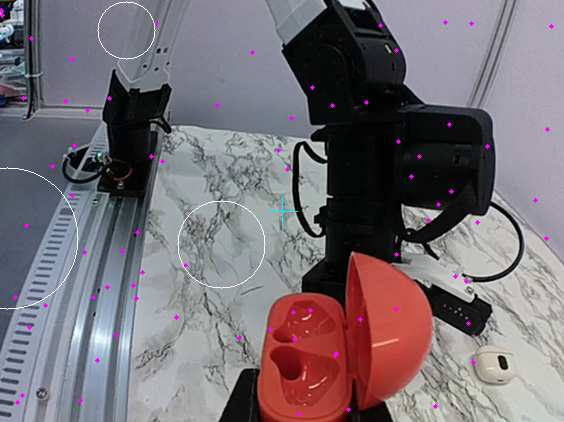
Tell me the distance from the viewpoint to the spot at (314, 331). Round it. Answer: 9 cm
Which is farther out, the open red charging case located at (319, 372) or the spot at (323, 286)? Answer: the spot at (323, 286)
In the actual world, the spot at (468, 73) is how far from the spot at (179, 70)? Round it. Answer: 69 cm
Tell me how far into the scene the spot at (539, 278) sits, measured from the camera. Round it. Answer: 52 cm
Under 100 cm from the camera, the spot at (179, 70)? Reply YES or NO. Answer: YES
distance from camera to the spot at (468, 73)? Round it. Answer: 82 cm
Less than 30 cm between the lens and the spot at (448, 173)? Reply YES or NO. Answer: YES
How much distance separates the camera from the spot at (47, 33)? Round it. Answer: 58 cm
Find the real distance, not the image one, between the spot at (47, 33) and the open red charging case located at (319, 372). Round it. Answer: 79 cm
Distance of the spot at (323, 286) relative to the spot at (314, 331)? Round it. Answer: 18 cm
